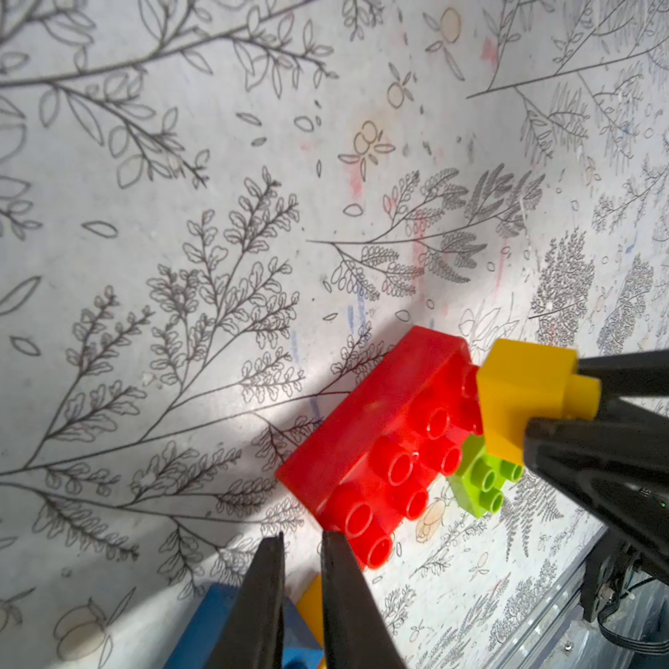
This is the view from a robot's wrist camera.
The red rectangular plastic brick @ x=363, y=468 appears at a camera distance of 0.10 m.
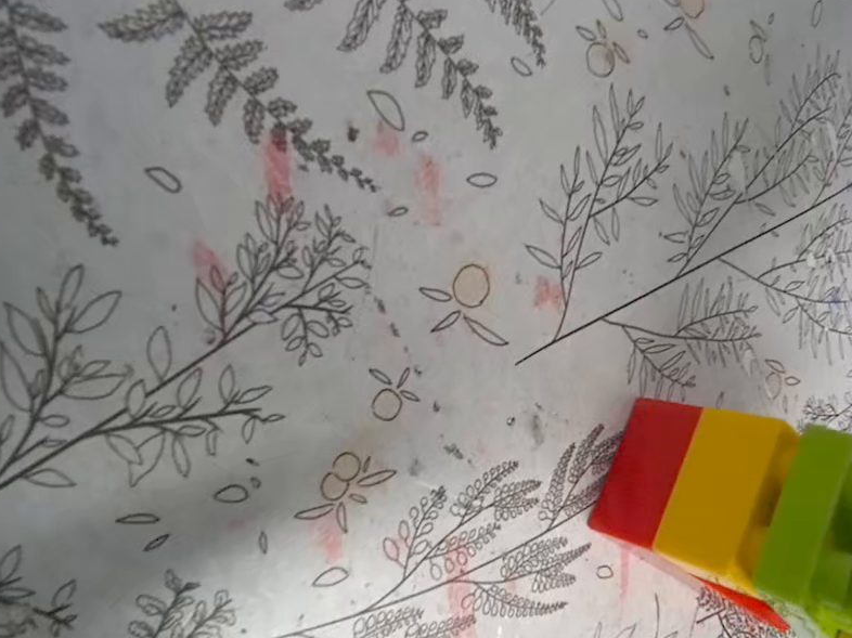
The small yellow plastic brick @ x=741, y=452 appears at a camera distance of 0.15 m.
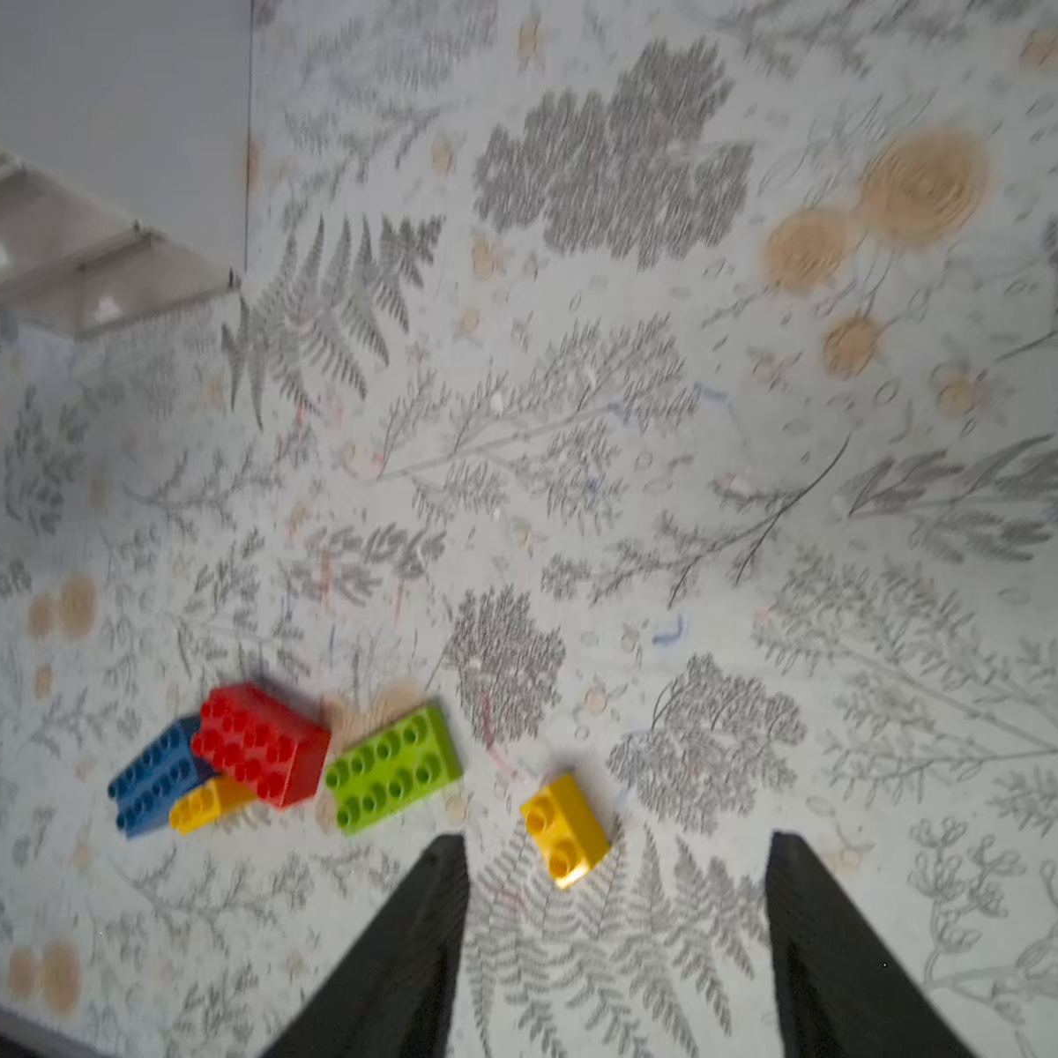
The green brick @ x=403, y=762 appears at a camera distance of 0.26 m.
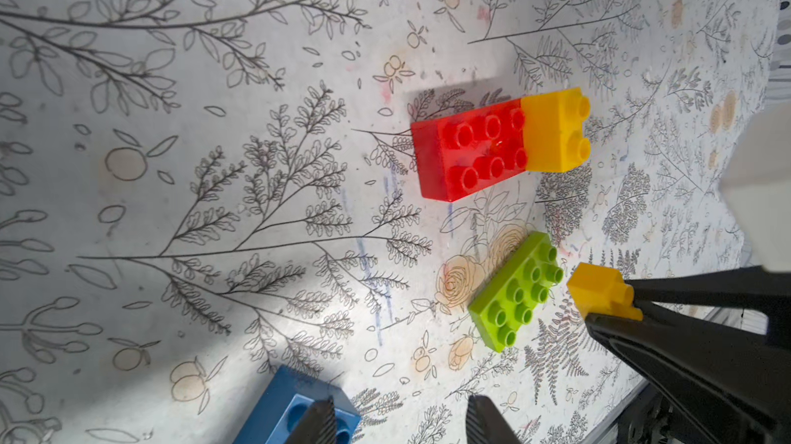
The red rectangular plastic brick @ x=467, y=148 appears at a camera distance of 0.14 m.
